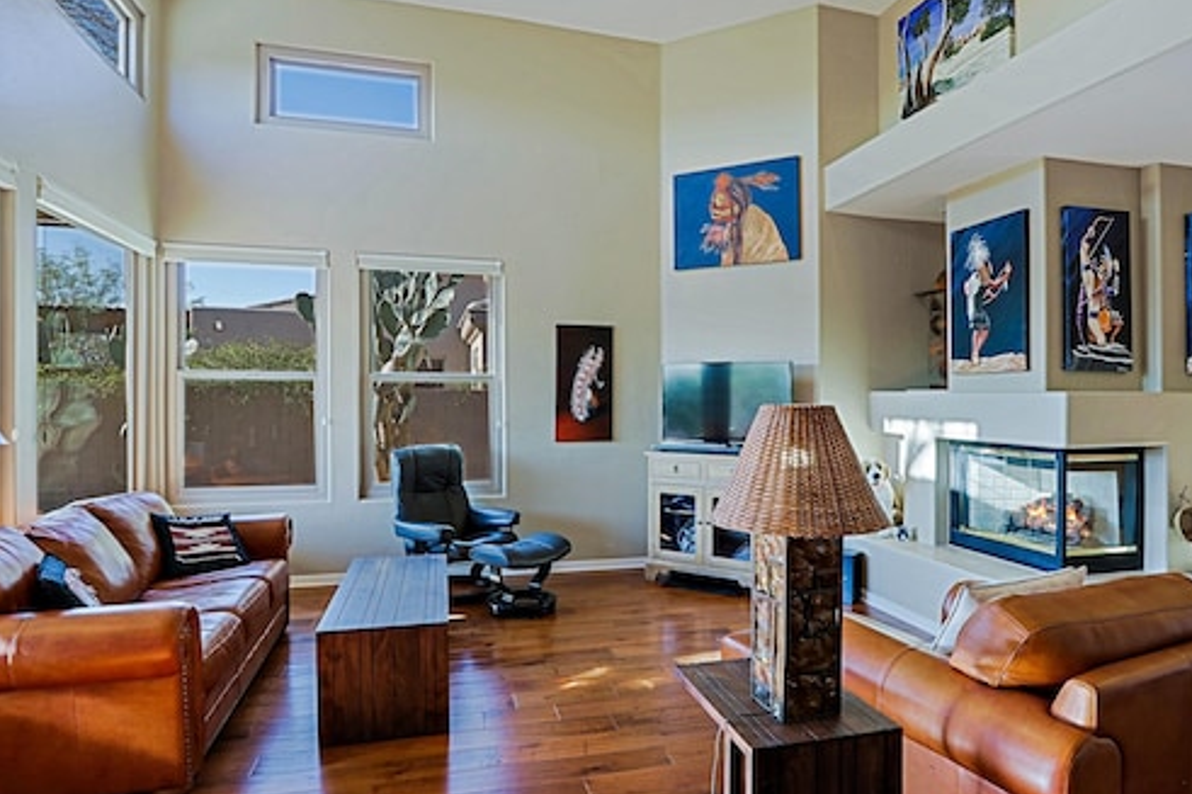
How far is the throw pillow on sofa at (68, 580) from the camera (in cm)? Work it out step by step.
Edges: (33, 602), (101, 602)
True span ≈ 25.0 cm
Span in the image = 101 − 33 = 68 px
Focal length ≈ 760 px
Depth = focal length × true span / span in the image = 760 × 25.0 / 68 = 279.4 cm
